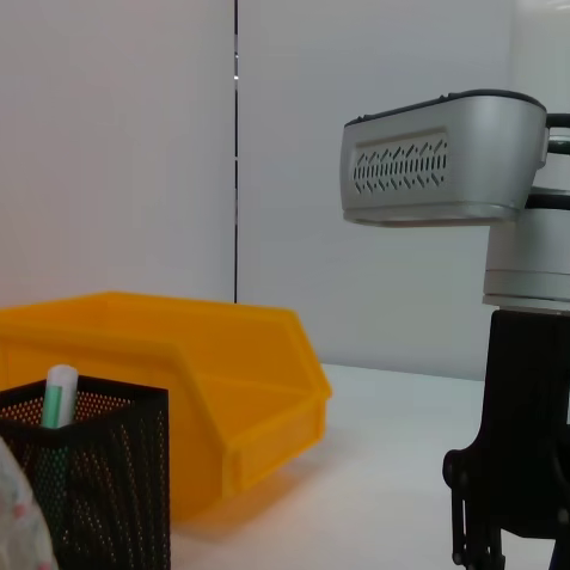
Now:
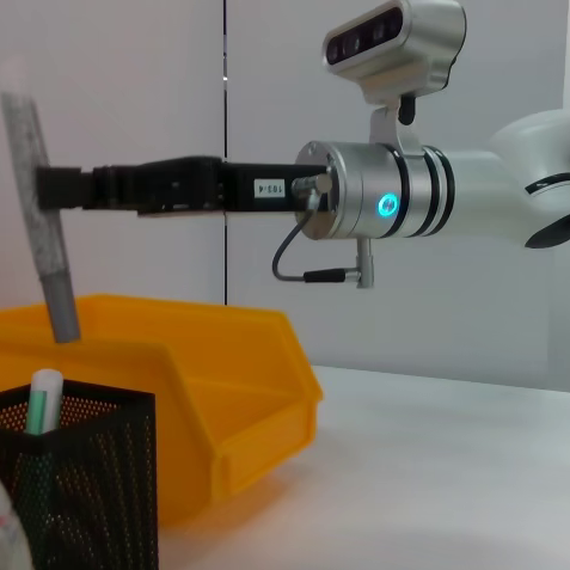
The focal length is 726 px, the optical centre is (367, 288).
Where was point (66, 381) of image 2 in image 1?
[81, 377]
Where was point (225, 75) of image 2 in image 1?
[235, 75]
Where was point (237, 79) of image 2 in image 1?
[246, 80]
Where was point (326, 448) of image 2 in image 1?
[335, 445]
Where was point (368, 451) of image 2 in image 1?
[376, 448]
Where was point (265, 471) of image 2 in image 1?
[275, 467]
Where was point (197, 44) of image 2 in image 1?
[209, 45]
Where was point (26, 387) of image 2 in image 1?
[42, 383]
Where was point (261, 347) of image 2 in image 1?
[271, 344]
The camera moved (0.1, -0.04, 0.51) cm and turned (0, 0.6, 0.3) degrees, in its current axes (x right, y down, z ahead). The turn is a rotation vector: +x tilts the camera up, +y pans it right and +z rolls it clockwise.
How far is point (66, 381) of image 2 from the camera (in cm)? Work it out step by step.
Match in image 1: (81, 377)
Lens distortion: small
Without the rotation = (81, 377) rotated by (0, -0.6, -0.3) degrees = (73, 379)
Shift in x = 73 − 66 = 7 px, too small to triangulate
Depth ≈ 38.6 cm
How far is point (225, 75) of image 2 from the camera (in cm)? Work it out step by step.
Match in image 1: (235, 75)
Lens distortion: small
Without the rotation = (235, 75) rotated by (0, -0.6, -0.3) degrees = (226, 75)
Shift in x = 226 − 225 = 1 px, too small to triangulate
Depth ≈ 86.6 cm
